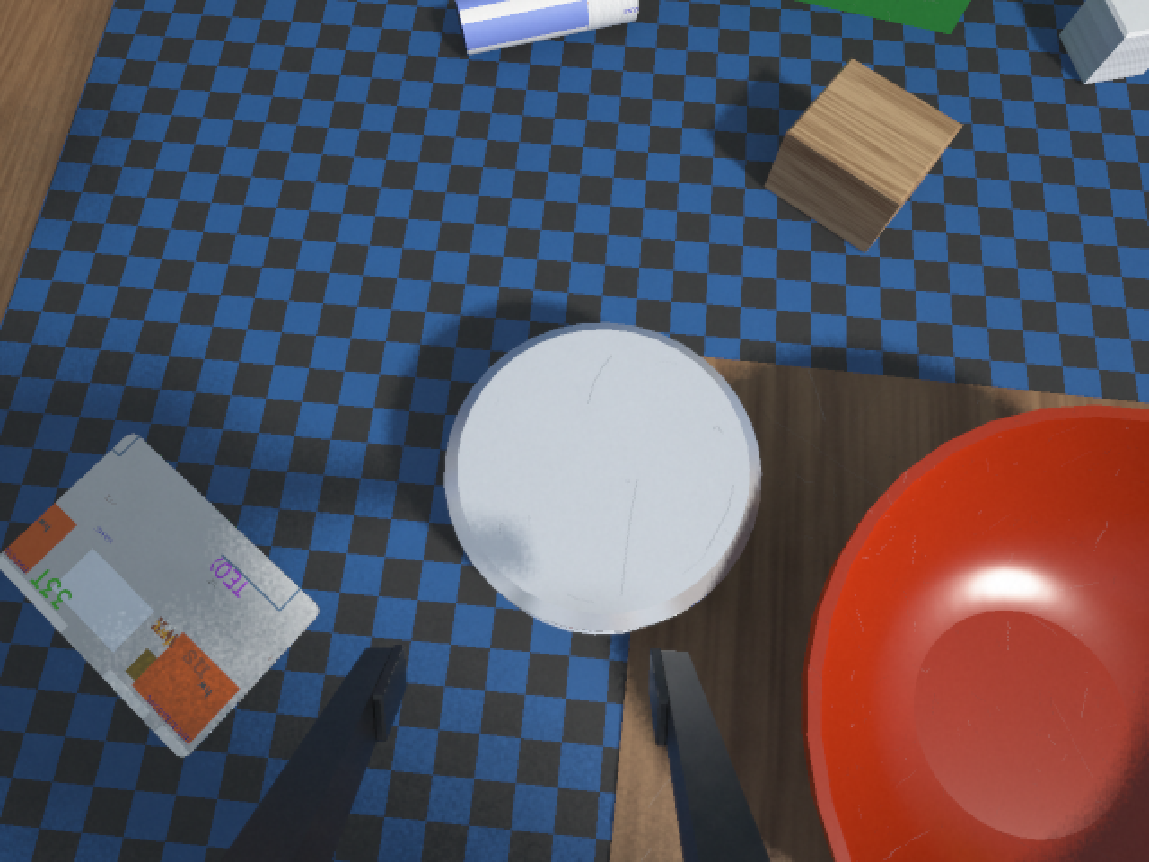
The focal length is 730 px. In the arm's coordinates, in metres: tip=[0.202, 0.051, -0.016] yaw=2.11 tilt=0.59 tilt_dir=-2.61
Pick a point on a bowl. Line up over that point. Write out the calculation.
Bowl: at (991, 652)
Spot straight below the gripper: (544, 661)
Error right in the picture ≈ 0.127 m
Error up in the picture ≈ 0.004 m
Picture right, in the arm's axes = (cos(yaw), sin(yaw)) = (cos(2.11), sin(2.11)) = (-0.513, 0.858)
Picture up, in the arm's axes = (-sin(yaw), cos(yaw)) = (-0.858, -0.513)
Move = error right × picture right + error up × picture up = 0.127 × (-0.513, 0.858) + 0.004 × (-0.858, -0.513) = (-0.069, 0.107) m
Target = tip + move = (0.202, 0.051) + (-0.069, 0.107) = (0.133, 0.158) m
Distance to move = √((-0.069)² + 0.107²) = 0.127 m
Lined up to begin with (within 0.02 m)? 0.127 ≥ 0.02, so no
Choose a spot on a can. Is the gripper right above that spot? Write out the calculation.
Can: at (602, 478)
Spot straight below the gripper: (544, 661)
Error right in the picture ≈ 0.015 m
Error up in the picture ≈ 0.046 m
Picture right, in the arm's axes = (cos(yaw), sin(yaw)) = (cos(2.11), sin(2.11)) = (-0.513, 0.858)
Picture up, in the arm's axes = (-sin(yaw), cos(yaw)) = (-0.858, -0.513)
Move = error right × picture right + error up × picture up = 0.015 × (-0.513, 0.858) + 0.046 × (-0.858, -0.513) = (-0.047, -0.011) m
Target = tip + move = (0.202, 0.051) + (-0.047, -0.011) = (0.155, 0.040) m
Distance to move = √((-0.047)² + (-0.011)²) = 0.048 m
Lined up (within 0.02 m)? 0.048 ≥ 0.02, so no
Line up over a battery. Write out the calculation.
Battery: at (535, 20)
Spot straight below the gripper: (544, 661)
Error right in the picture ≈ -0.008 m
Error up in the picture ≈ 0.220 m
Picture right, in the arm's axes = (cos(yaw), sin(yaw)) = (cos(2.11), sin(2.11)) = (-0.513, 0.858)
Picture up, in the arm's axes = (-sin(yaw), cos(yaw)) = (-0.858, -0.513)
Move = error right × picture right + error up × picture up = -0.008 × (-0.513, 0.858) + 0.220 × (-0.858, -0.513) = (-0.185, -0.120) m
Target = tip + move = (0.202, 0.051) + (-0.185, -0.120) = (0.017, -0.069) m
Distance to move = √((-0.185)² + (-0.120)²) = 0.221 m
Lined up to begin with (within 0.02 m)? 0.221 ≥ 0.02, so no
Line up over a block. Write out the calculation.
Block: at (859, 153)
Spot straight below the gripper: (544, 661)
Error right in the picture ≈ 0.094 m
Error up in the picture ≈ 0.152 m
Picture right, in the arm's axes = (cos(yaw), sin(yaw)) = (cos(2.11), sin(2.11)) = (-0.513, 0.858)
Picture up, in the arm's axes = (-sin(yaw), cos(yaw)) = (-0.858, -0.513)
Move = error right × picture right + error up × picture up = 0.094 × (-0.513, 0.858) + 0.152 × (-0.858, -0.513) = (-0.179, 0.003) m
Target = tip + move = (0.202, 0.051) + (-0.179, 0.003) = (0.023, 0.054) m
Distance to move = √((-0.179)² + 0.003²) = 0.179 m
Lined up to begin with (within 0.02 m)? 0.179 ≥ 0.02, so no
